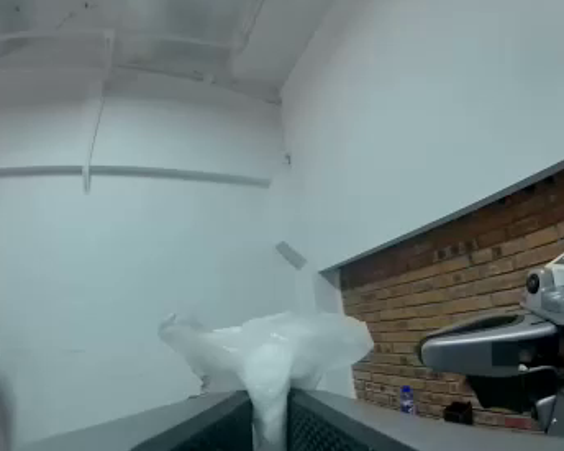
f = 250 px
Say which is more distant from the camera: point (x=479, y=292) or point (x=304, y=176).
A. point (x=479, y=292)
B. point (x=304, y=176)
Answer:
B
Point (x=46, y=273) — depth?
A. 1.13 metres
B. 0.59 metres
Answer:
A
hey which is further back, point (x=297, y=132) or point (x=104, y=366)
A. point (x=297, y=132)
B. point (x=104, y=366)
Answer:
A
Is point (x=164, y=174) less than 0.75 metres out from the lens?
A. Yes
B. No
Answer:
B
